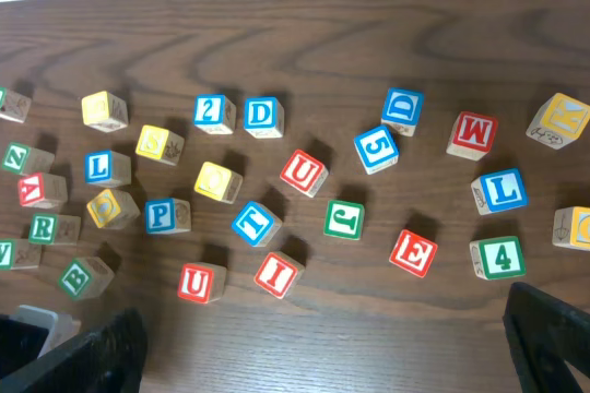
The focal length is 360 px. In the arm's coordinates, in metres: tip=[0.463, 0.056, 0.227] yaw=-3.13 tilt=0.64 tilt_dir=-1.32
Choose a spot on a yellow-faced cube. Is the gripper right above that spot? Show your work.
Yellow-faced cube: pixel (219, 183)
Going straight down, the gripper lands at: (358, 283)
Gap right in the picture ≈ -0.125 m
Gap up in the picture ≈ 0.088 m
Picture right, in the arm's axes = (cos(yaw), sin(yaw)) = (cos(-3.13), sin(-3.13)) = (-1.000, -0.012)
Picture up, in the arm's axes = (-sin(yaw), cos(yaw)) = (0.012, -1.000)
Move = gap right · picture right + gap up · picture up = -0.125 · (-1.000, -0.012) + 0.088 · (0.012, -1.000) = (0.126, -0.086) m
New position = tip + move = (0.463, 0.056) + (0.126, -0.086) = (0.589, -0.030) m
Distance to move = √(0.126² + (-0.086)²) = 0.153 m
Lined up (within 0.02 m)? 0.153 ≥ 0.02, so no
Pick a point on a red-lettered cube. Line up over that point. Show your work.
Red-lettered cube: pixel (412, 255)
Going straight down, the gripper lands at: (358, 283)
Gap right in the picture ≈ 0.044 m
Gap up in the picture ≈ 0.023 m
Picture right, in the arm's axes = (cos(yaw), sin(yaw)) = (cos(-3.13), sin(-3.13)) = (-1.000, -0.012)
Picture up, in the arm's axes = (-sin(yaw), cos(yaw)) = (0.012, -1.000)
Move = gap right · picture right + gap up · picture up = 0.044 · (-1.000, -0.012) + 0.023 · (0.012, -1.000) = (-0.044, -0.024) m
New position = tip + move = (0.463, 0.056) + (-0.044, -0.024) = (0.419, 0.032) m
Distance to move = √((-0.044)² + (-0.024)²) = 0.050 m
Already lined up (within 0.02 m)? 0.050 ≥ 0.02, so no
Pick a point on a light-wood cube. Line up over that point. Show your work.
Light-wood cube: pixel (114, 211)
Going straight down, the gripper lands at: (358, 283)
Gap right in the picture ≈ -0.233 m
Gap up in the picture ≈ 0.065 m
Picture right, in the arm's axes = (cos(yaw), sin(yaw)) = (cos(-3.13), sin(-3.13)) = (-1.000, -0.012)
Picture up, in the arm's axes = (-sin(yaw), cos(yaw)) = (0.012, -1.000)
Move = gap right · picture right + gap up · picture up = -0.233 · (-1.000, -0.012) + 0.065 · (0.012, -1.000) = (0.234, -0.062) m
New position = tip + move = (0.463, 0.056) + (0.234, -0.062) = (0.697, -0.006) m
Distance to move = √(0.234² + (-0.062)²) = 0.242 m
Already lined up (within 0.02 m)? 0.242 ≥ 0.02, so no
